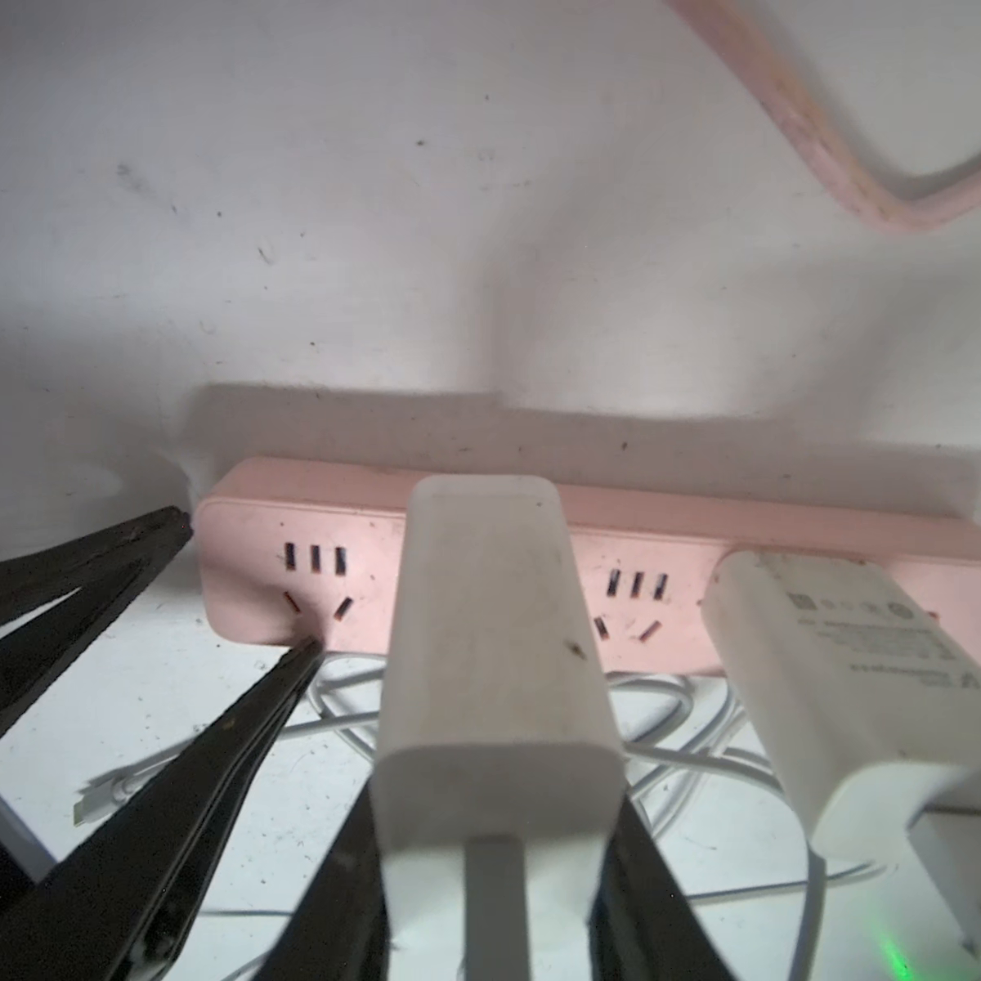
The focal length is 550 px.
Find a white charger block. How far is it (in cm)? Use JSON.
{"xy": [502, 761], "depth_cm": 6.5}
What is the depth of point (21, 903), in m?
0.094
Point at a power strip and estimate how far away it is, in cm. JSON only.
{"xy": [300, 526], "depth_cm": 13.4}
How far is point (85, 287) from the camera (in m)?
0.134
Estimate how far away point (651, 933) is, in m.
0.062
